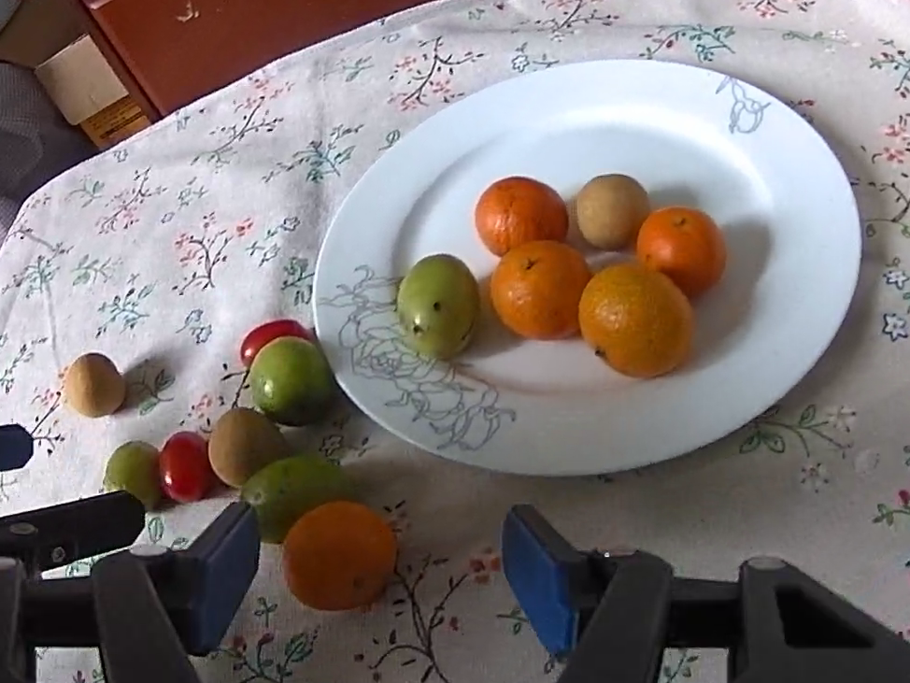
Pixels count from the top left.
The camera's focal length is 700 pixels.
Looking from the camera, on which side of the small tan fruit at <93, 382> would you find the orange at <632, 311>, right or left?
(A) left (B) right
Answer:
B
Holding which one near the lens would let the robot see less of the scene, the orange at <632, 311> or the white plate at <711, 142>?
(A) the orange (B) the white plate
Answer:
B
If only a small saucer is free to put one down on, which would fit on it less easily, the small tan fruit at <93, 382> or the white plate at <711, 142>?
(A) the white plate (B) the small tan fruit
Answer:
A
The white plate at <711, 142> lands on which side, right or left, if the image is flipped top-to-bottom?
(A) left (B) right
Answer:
B
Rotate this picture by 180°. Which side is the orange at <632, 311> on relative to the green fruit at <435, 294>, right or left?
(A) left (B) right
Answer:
A
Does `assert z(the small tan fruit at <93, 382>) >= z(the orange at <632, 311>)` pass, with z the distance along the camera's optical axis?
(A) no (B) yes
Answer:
B
